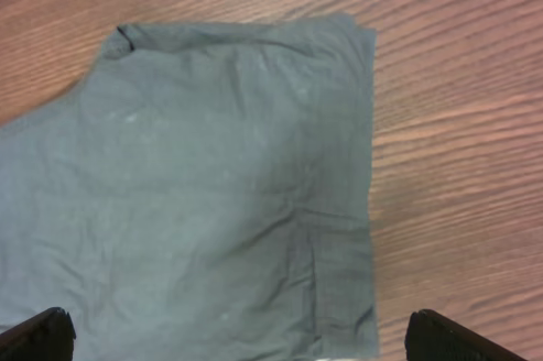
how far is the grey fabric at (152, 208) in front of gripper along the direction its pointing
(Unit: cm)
Only counting the approach direction, the grey fabric at (152, 208) is forward of the fingertip plane by 22.5 cm.

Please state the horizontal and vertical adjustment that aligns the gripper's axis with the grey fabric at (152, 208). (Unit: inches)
The sideways and vertical offset from the gripper's axis to the grey fabric at (152, 208) is 3.2 in left and 3.0 in down.

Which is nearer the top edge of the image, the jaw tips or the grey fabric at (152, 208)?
The grey fabric at (152, 208) is nearer the top of the image than the jaw tips.

